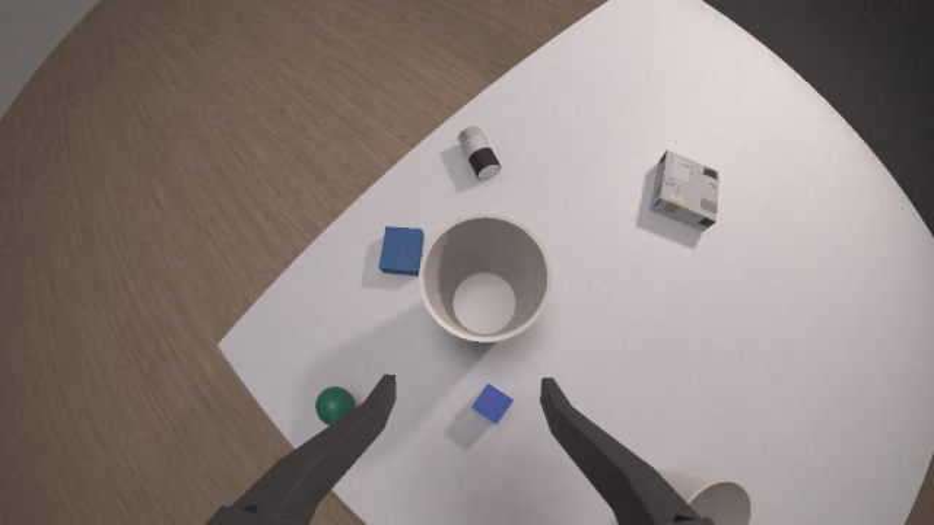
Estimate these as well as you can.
axial distance tip to the block at column 402, row 251: 201 mm
end effector to the ball axial: 130 mm
the cup at column 714, row 499 axial distance ahead of gripper: 68 mm
the box at column 685, row 191 L/R of the jaws: Right
offset from gripper axis to the cup at column 485, row 277: 13 mm right, 14 mm up
the box at column 685, row 191 height off gripper centerline, wrist view: 99 mm up
fingertip distance (the battery): 267 mm
the ball left or right of hand: Left
